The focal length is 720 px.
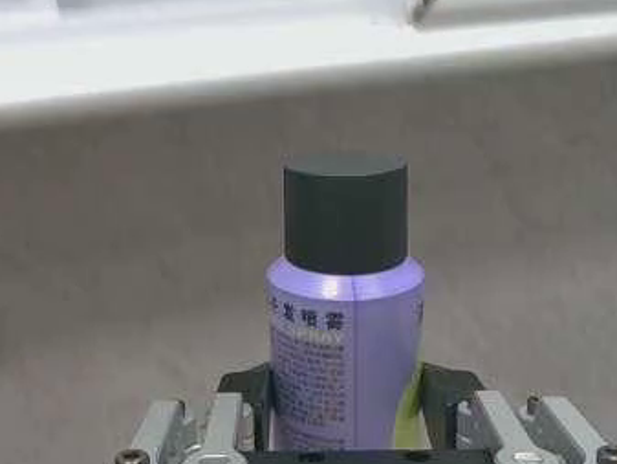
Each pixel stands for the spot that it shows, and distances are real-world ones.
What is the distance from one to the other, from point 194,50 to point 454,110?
0.209 metres

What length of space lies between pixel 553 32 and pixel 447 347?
226mm

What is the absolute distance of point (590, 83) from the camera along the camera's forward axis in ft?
1.598

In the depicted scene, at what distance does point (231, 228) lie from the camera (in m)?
0.440

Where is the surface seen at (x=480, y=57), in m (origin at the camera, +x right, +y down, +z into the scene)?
(0.081, -0.082, 0.333)

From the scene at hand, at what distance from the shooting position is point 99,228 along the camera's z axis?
0.421 metres

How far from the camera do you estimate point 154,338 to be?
1.435 ft

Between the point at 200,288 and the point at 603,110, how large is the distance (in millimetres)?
299

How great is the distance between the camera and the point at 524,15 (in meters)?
0.347

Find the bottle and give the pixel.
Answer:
(346, 323)

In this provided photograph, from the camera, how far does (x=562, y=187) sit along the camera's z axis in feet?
1.612

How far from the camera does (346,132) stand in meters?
0.448

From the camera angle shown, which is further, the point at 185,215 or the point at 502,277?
the point at 502,277

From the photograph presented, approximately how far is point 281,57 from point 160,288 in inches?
7.12

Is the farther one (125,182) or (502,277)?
(502,277)

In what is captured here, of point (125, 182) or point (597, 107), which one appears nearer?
point (125, 182)

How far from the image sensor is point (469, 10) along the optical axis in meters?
0.337

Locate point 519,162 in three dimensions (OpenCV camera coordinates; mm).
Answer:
(142, -47, 481)
